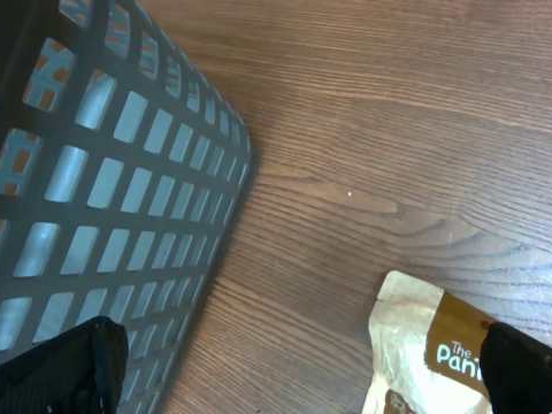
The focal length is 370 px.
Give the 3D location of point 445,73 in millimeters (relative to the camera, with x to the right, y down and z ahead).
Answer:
(148, -117, 317)

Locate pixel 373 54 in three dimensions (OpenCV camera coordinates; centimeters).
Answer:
(9.2, -14.3, 34.6)

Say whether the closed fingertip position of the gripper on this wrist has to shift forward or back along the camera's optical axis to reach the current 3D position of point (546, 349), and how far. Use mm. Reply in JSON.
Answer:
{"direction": "back", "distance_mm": 22}

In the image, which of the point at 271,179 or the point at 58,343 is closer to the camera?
the point at 58,343

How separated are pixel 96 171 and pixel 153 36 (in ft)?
0.250

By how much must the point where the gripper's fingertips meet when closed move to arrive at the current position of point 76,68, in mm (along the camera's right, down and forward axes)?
(-87, -91, 62)

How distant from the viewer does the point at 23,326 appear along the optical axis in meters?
0.177

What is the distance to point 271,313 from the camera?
347 mm

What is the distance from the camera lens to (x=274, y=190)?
364mm

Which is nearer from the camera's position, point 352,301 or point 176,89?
point 176,89

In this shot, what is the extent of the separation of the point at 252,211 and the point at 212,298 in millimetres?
96

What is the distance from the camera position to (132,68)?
184 millimetres

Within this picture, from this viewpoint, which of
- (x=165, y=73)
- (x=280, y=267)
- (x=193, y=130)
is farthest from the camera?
(x=280, y=267)

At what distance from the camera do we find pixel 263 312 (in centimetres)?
35.0

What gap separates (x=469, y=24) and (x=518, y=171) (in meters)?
0.138

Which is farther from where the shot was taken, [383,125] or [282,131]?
[282,131]

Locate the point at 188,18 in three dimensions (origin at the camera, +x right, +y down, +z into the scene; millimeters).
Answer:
(-102, -219, 441)

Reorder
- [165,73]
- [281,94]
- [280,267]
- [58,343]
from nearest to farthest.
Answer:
[58,343] < [165,73] < [280,267] < [281,94]

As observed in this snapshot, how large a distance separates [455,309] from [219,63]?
0.337m

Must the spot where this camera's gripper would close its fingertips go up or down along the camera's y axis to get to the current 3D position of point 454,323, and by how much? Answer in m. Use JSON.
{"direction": "down", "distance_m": 0.048}

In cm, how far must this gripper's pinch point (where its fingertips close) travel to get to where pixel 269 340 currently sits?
26.5

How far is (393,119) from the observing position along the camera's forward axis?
328 mm

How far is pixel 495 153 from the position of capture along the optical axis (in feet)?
0.956

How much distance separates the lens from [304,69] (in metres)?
0.372

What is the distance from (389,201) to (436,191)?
4.0 centimetres

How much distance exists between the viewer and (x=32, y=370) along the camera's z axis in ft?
0.228

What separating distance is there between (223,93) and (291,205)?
148 millimetres
